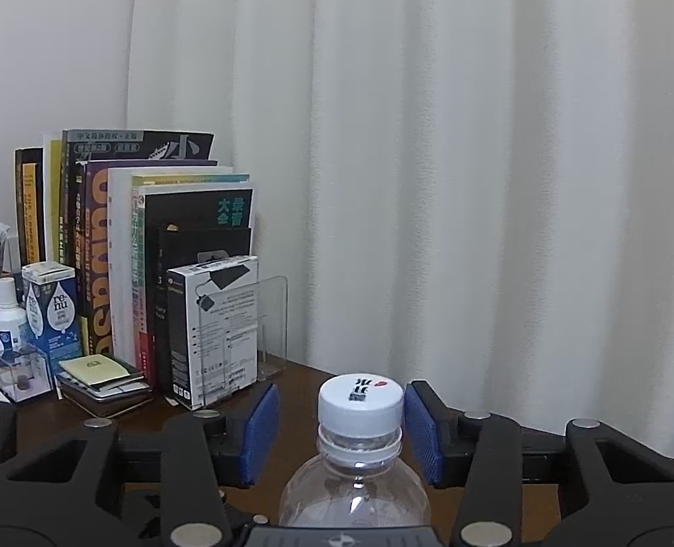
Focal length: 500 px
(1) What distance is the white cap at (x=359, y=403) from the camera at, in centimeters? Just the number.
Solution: 15.8
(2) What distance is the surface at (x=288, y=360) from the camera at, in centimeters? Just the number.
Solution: 66.3
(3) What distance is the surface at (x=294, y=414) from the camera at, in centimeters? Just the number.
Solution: 52.1
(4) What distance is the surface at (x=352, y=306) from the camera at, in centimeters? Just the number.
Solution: 62.1
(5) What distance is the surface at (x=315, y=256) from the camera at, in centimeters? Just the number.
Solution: 61.7
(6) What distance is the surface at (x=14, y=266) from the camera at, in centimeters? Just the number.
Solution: 54.1
